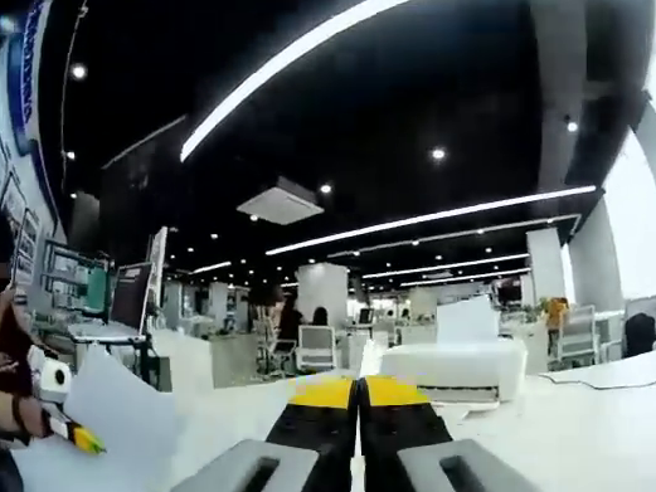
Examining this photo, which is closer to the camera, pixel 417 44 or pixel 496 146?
pixel 417 44

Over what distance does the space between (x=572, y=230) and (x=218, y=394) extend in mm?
7052

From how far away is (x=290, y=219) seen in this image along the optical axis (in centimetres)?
410.3

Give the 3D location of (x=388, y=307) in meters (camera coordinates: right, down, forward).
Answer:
(1.288, 1.329, 5.492)

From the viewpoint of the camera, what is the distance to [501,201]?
342.6 centimetres

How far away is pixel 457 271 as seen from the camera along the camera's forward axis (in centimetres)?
517.9

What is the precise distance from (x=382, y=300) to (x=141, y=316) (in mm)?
5324

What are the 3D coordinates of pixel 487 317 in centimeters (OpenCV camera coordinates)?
(56.2, 25.4, 79.2)

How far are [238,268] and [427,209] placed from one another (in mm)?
3975

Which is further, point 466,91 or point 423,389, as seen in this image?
point 466,91

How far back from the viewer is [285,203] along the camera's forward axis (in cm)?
357.0

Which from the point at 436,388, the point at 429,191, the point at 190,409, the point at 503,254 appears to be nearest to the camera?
the point at 190,409

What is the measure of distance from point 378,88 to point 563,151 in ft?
8.70

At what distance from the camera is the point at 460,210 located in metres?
3.83

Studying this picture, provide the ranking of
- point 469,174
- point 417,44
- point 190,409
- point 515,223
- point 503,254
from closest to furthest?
point 190,409, point 417,44, point 469,174, point 515,223, point 503,254

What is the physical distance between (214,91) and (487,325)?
9.013 feet

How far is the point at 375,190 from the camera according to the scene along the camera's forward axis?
12.562ft

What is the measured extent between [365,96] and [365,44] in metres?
0.59

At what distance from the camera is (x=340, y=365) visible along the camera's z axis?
10.852 ft

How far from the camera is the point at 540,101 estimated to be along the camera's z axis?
1779 millimetres

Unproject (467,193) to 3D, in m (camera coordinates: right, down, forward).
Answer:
(2.135, -0.845, 3.637)

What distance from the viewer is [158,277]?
10.093ft

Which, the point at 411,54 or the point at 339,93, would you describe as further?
the point at 339,93
